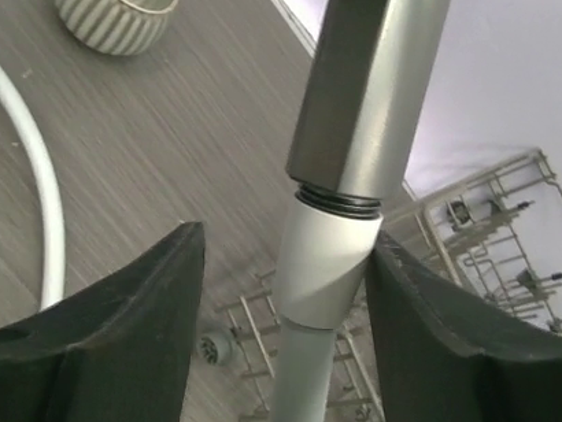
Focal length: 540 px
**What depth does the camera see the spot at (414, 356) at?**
The depth is 9 cm.

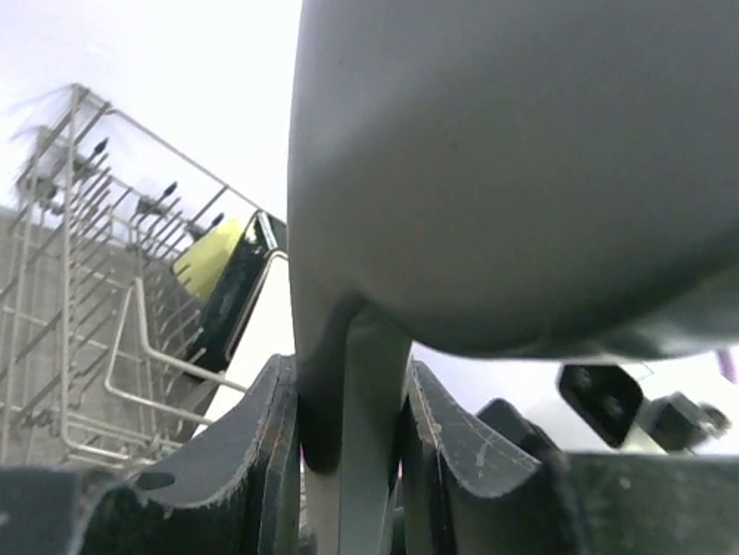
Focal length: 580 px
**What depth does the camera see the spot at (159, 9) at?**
The depth is 62 cm.

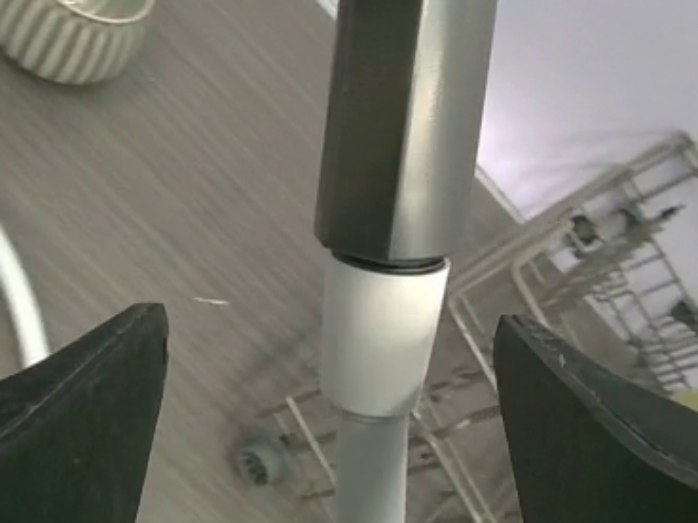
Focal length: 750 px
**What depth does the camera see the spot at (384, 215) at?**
The depth is 12 cm.

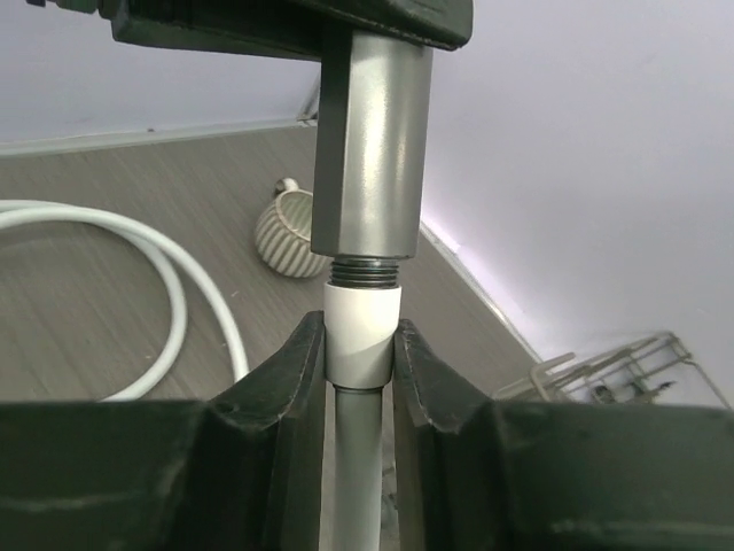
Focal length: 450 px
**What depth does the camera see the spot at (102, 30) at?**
The depth is 50 cm.

